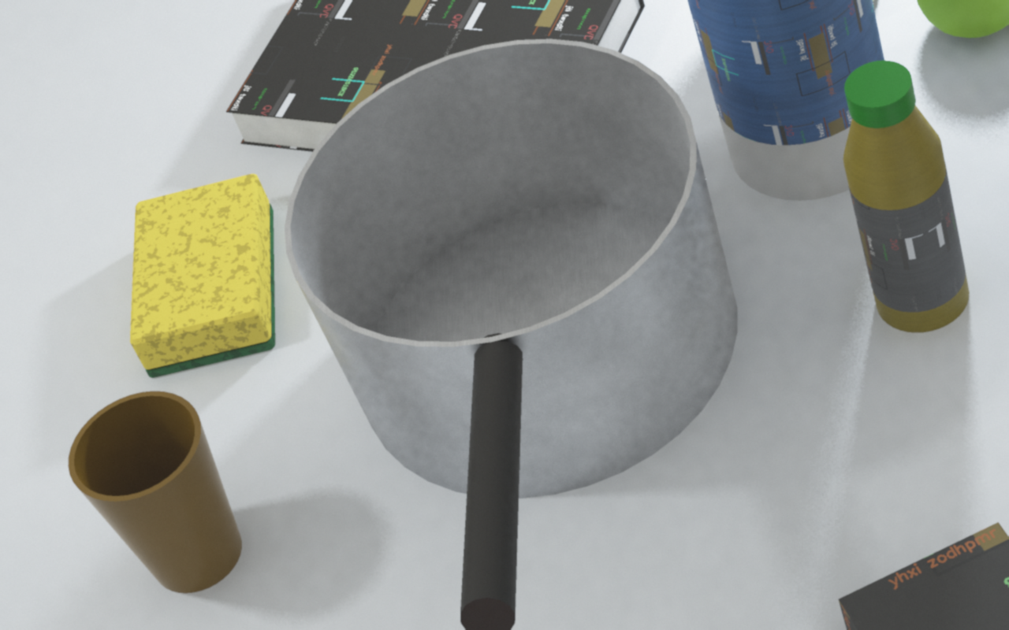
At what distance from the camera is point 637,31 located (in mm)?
1409

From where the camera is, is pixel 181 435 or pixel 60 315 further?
pixel 60 315

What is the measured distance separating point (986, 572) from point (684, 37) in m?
0.429

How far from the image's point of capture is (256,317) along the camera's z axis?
1297mm

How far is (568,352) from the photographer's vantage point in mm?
1132

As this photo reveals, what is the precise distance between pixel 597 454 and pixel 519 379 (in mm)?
96

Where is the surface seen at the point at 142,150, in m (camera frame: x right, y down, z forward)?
(-0.208, -0.094, 1.451)

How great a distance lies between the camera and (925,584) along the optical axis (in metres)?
1.077

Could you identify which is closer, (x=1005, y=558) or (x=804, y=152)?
(x=1005, y=558)

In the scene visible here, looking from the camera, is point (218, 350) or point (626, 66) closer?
point (626, 66)

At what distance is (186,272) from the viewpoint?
4.357 ft

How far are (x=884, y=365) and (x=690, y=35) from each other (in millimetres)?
274

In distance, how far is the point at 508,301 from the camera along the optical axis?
50.75 inches

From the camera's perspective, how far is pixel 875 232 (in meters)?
1.167

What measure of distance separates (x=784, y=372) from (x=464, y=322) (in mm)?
172

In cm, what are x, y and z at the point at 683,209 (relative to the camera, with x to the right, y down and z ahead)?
(8.1, -4.8, 114.3)

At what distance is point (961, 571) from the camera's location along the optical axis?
1077mm

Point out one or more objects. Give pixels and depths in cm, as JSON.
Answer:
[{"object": "pot", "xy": [509, 244], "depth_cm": 131.6}, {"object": "sponge", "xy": [202, 276], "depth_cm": 132.2}]
